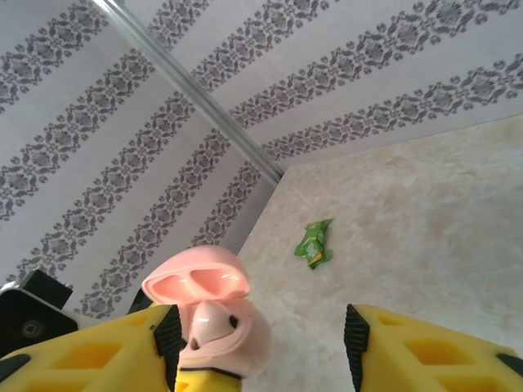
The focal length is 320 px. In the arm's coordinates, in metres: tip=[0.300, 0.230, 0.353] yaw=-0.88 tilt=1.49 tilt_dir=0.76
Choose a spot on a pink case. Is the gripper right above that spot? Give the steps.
Pink case: at (221, 336)
Spot straight below the gripper: below the image
Gap right in the image ≈ -0.023 m
Gap up in the image ≈ 0.008 m
Image right, in the arm's axes = (cos(yaw), sin(yaw)) = (cos(-0.88), sin(-0.88)) = (0.637, -0.771)
Image up, in the arm's axes = (-sin(yaw), cos(yaw)) = (0.771, 0.637)
Move = gap right × image right + gap up × image up = -0.023 × (0.637, -0.771) + 0.008 × (0.771, 0.637) = (-0.008, 0.023) m
Target = tip + move = (0.300, 0.230) + (-0.008, 0.023) = (0.292, 0.253) m
Length of the move = √((-0.008)² + 0.023²) = 0.024 m
Lined up (within 0.02 m)? 0.024 ≥ 0.02, so no
